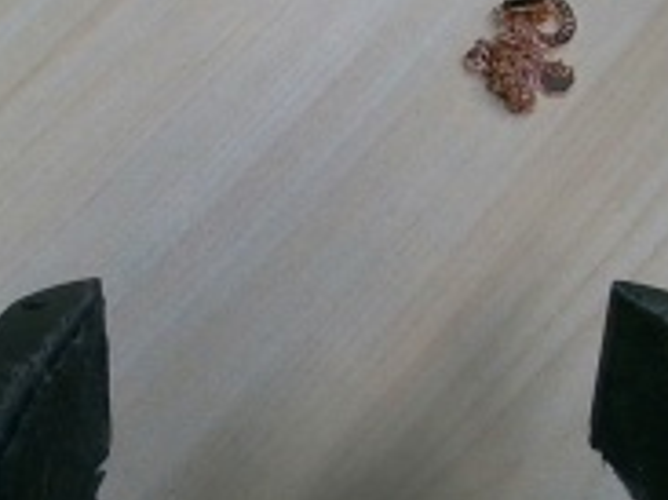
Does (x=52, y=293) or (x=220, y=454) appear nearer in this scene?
(x=52, y=293)

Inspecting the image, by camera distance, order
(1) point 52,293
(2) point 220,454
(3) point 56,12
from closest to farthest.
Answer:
(1) point 52,293, (2) point 220,454, (3) point 56,12

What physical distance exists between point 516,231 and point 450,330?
0.074ft

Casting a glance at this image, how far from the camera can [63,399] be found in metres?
0.081

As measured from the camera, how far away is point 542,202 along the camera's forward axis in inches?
5.83

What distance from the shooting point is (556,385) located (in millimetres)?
137

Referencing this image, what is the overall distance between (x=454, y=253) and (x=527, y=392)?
0.027m

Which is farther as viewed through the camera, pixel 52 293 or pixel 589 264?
pixel 589 264

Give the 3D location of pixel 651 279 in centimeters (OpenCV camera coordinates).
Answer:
(5.6, 0.5, 14.4)

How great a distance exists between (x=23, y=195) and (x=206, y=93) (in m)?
0.040

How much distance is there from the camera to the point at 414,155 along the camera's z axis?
0.493 feet

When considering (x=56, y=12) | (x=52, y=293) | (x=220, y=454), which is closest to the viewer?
(x=52, y=293)

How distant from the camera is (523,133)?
0.501 feet

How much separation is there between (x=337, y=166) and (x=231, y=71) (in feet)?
0.094

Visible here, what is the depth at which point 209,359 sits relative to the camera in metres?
0.136

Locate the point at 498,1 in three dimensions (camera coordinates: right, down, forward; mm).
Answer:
(32, -49, 162)

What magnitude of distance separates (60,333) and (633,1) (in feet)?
0.439

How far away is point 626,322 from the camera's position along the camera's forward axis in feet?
0.318

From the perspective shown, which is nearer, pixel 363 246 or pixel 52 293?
pixel 52 293

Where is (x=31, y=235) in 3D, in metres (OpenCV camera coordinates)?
(-0.056, -0.003, 0.142)

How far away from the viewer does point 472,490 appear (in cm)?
13.1

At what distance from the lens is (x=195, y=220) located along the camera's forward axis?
144 millimetres

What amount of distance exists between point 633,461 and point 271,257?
71mm
